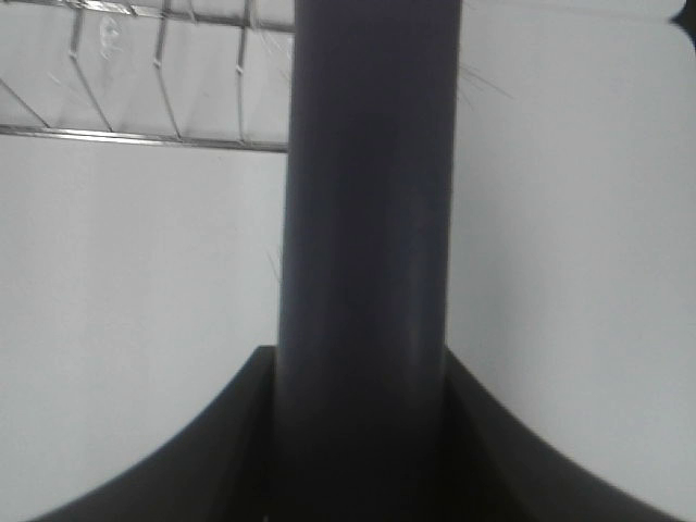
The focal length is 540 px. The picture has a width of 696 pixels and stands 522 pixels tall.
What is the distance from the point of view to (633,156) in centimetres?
40.1

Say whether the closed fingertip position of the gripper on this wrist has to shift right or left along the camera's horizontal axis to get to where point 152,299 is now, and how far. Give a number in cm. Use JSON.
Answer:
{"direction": "left", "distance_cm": 11.9}

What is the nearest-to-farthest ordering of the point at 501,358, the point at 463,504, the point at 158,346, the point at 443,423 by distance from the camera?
1. the point at 463,504
2. the point at 443,423
3. the point at 158,346
4. the point at 501,358

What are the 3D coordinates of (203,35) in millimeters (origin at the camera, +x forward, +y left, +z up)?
(356, 94, 135)

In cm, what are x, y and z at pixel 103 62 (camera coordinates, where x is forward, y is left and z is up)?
(34.3, 15.3, 11.2)

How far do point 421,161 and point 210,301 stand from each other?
269 millimetres

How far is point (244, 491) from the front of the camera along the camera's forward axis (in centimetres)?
6.7

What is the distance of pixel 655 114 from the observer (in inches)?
16.10

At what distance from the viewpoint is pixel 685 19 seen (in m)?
0.424

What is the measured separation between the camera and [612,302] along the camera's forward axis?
15.18 inches

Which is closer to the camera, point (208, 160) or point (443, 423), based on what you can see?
point (443, 423)

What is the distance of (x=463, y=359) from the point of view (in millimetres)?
362

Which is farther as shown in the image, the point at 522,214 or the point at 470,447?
the point at 522,214

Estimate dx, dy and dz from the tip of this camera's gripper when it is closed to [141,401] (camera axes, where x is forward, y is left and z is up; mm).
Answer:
(205, 123, -64)

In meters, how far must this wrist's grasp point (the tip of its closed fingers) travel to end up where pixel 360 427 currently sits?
0.034

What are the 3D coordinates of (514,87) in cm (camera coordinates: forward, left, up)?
(39.2, -11.9, 11.1)

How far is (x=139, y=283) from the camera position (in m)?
0.333

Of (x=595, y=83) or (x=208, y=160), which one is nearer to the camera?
(x=208, y=160)

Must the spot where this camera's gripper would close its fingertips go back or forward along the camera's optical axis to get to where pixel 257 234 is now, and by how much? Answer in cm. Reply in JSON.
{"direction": "forward", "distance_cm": 22.8}

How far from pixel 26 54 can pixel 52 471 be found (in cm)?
24.7

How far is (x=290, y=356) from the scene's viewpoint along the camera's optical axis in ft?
0.301

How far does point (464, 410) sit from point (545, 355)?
31.1 cm

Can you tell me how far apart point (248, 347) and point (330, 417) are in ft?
0.859

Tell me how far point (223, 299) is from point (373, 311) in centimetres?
26.5

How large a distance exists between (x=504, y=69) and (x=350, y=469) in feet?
1.190

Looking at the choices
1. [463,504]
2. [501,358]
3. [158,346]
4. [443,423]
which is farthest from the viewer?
[501,358]

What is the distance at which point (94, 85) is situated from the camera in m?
0.341
